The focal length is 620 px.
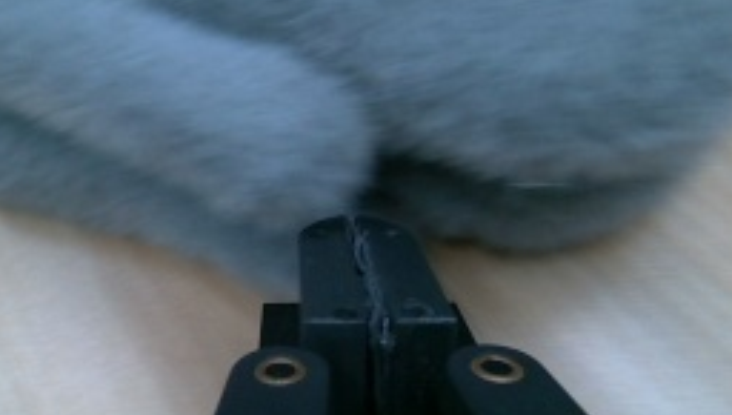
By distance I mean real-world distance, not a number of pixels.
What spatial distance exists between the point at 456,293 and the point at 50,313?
0.09m

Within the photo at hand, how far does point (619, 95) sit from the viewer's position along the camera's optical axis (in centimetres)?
11.1

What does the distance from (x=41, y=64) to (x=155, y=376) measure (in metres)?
0.07

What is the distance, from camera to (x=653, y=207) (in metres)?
0.15

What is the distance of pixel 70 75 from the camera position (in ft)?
0.37

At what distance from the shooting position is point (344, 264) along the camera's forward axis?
0.09m

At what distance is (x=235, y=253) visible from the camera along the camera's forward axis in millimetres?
127

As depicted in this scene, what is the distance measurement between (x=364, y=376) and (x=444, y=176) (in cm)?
5.5

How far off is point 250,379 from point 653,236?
4.36 inches

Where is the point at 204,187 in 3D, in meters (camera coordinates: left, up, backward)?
(0.026, 0.003, -0.098)

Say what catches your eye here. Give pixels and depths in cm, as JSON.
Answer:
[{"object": "mitten", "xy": [267, 38], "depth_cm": 11.5}]

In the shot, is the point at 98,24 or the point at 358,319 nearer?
the point at 358,319

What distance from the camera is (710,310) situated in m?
0.14

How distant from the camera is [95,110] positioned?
10.1cm

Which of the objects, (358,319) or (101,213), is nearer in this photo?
(358,319)

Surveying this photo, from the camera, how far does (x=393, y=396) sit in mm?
74

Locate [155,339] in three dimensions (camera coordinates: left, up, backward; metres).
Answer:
(0.047, -0.029, -0.134)

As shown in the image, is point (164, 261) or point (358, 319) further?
point (164, 261)
